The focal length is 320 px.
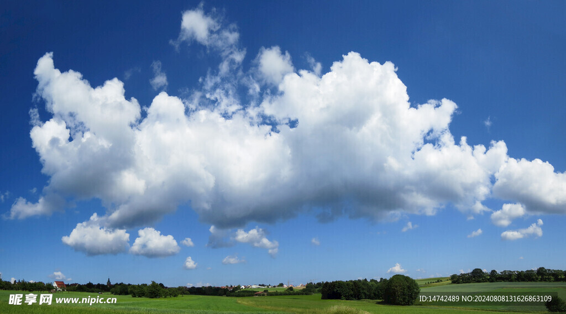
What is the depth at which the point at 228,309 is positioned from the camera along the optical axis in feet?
220

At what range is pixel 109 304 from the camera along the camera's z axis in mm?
67375

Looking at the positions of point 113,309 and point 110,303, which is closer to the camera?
point 113,309

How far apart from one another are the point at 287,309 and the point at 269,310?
4.60 meters

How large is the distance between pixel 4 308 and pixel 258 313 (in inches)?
1339

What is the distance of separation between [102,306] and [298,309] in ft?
118

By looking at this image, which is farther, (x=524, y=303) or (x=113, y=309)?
(x=524, y=303)

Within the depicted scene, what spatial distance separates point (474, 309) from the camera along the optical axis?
6744cm

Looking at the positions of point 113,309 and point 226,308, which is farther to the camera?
point 226,308

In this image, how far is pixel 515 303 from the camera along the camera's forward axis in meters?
74.8

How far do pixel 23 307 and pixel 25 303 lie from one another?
14.6m

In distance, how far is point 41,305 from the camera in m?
45.2

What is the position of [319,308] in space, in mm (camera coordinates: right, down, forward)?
(7545, 31506, 66188)

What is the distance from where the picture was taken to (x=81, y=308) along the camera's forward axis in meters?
45.5

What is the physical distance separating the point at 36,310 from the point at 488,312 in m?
76.0

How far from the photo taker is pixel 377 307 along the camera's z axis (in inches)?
3137

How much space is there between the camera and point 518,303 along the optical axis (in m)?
73.7

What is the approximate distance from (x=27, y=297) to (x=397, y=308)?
78.3m

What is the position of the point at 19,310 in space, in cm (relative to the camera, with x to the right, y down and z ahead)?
(-3197, 1858, 3847)

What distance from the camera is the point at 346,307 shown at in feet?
165

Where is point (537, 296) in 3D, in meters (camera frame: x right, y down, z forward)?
(61.91, 33.95, 77.25)
